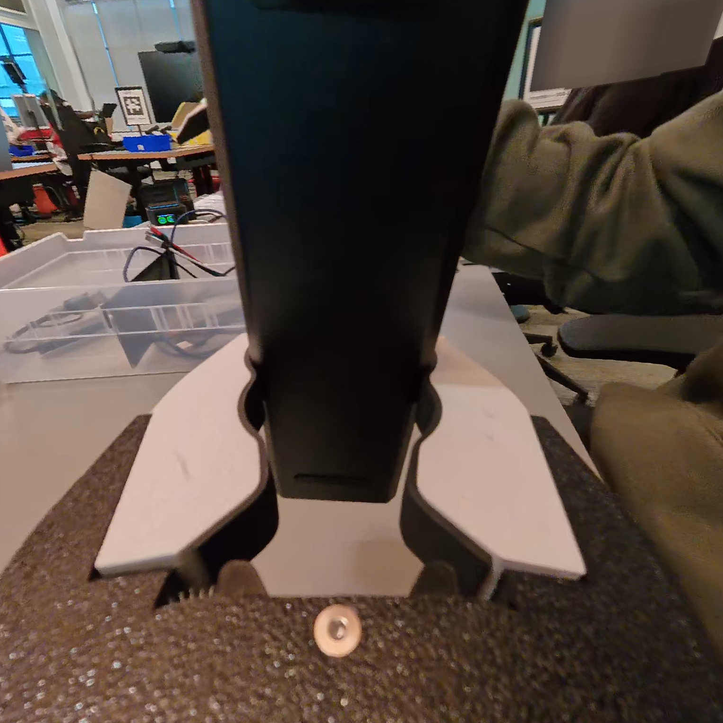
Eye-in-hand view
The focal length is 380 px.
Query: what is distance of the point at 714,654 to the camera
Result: The point at 714,654 lies at roughly 18.8 cm from the camera.
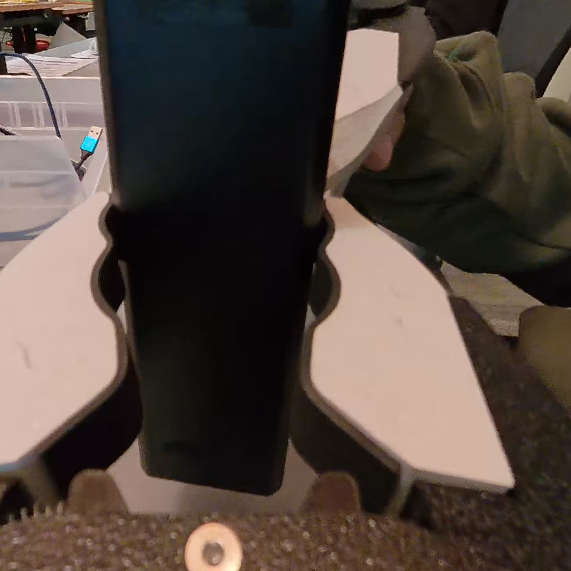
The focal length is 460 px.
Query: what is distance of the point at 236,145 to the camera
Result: The point at 236,145 lies at roughly 9.5 cm from the camera.
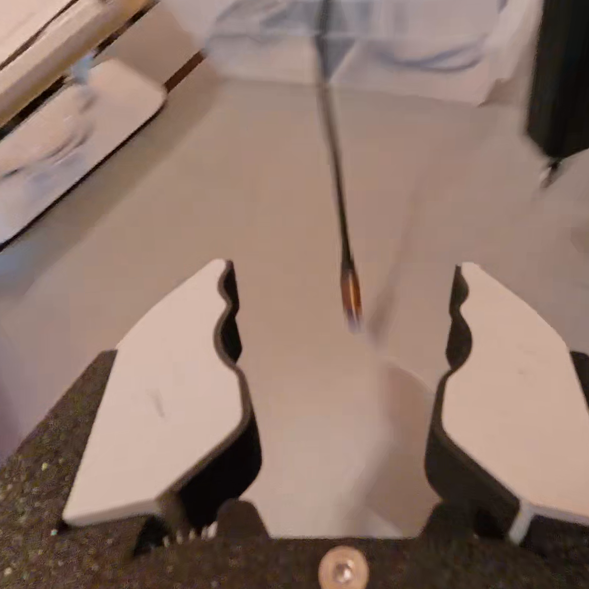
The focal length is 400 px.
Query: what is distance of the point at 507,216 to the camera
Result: The point at 507,216 lies at roughly 22.9 cm from the camera.
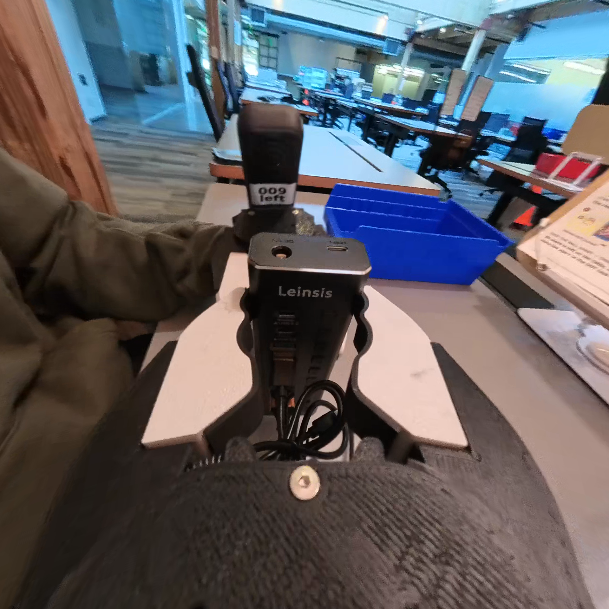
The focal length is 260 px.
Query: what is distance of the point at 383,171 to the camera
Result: The point at 383,171 lies at roughly 96.7 cm from the camera.
